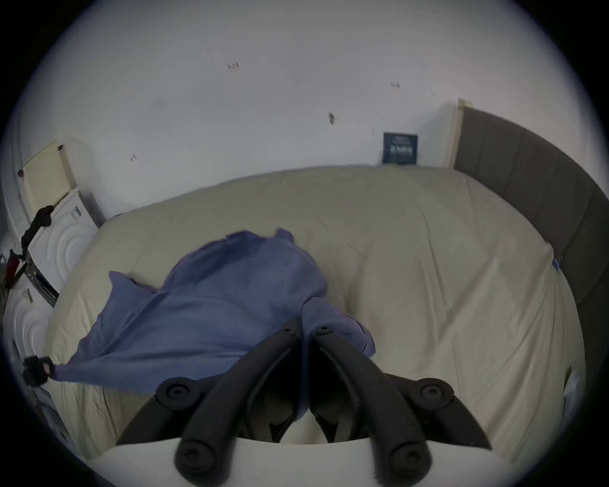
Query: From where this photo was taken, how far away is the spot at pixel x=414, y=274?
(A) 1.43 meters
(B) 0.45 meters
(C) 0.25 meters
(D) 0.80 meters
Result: (C)
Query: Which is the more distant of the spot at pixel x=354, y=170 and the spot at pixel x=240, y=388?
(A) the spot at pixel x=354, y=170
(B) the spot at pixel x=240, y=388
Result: (A)
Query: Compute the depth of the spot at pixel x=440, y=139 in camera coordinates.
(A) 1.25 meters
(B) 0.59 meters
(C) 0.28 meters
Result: (B)
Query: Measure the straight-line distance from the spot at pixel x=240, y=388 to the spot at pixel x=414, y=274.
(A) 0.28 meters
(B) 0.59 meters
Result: (A)
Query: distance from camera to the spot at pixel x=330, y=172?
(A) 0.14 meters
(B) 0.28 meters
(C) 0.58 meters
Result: (C)
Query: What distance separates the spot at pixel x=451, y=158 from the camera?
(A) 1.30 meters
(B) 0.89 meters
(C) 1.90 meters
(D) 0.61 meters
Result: (D)
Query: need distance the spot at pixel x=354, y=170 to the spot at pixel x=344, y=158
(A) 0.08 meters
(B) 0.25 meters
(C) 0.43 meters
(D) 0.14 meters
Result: (D)
